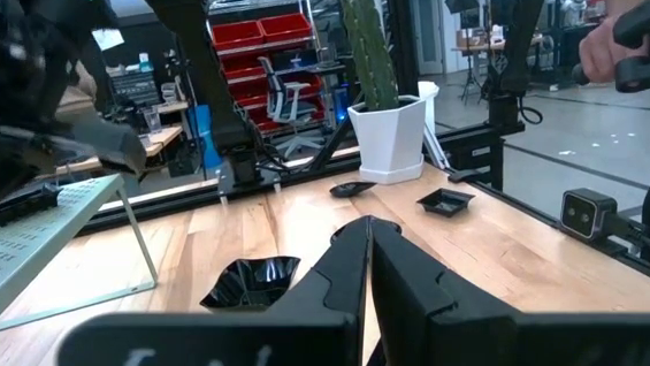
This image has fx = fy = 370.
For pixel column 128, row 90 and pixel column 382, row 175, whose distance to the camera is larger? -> pixel column 128, row 90
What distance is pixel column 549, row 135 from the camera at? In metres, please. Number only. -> 3.48
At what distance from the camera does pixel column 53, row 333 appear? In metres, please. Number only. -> 0.43
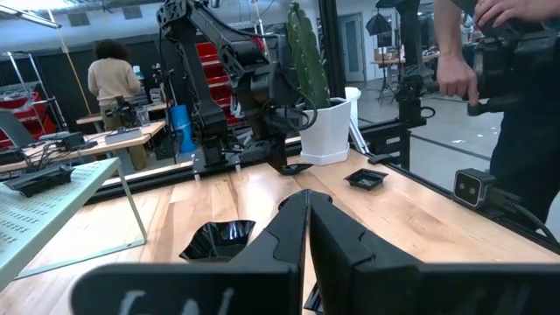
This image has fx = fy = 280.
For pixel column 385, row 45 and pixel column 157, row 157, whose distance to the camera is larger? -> pixel column 385, row 45
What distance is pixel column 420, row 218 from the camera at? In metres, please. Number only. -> 0.42
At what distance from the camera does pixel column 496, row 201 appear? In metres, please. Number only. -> 0.40
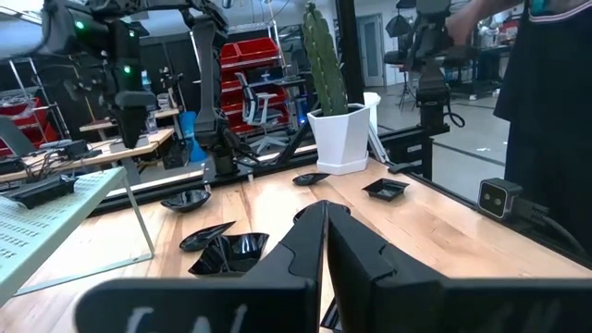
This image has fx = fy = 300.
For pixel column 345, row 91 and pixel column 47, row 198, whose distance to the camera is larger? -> pixel column 345, row 91
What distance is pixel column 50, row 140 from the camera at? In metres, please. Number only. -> 3.07
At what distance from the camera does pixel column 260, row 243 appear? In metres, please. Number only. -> 0.41
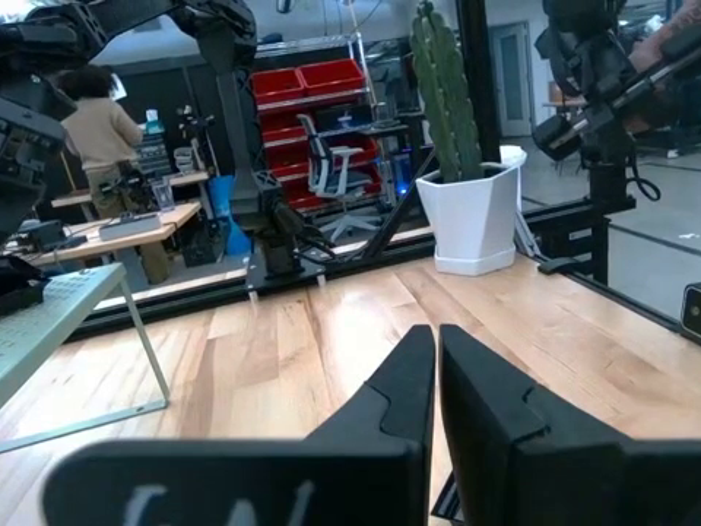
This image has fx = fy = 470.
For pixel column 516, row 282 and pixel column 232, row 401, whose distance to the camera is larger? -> pixel column 516, row 282
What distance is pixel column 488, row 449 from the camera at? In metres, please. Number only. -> 0.07
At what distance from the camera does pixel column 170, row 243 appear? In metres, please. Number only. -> 2.18
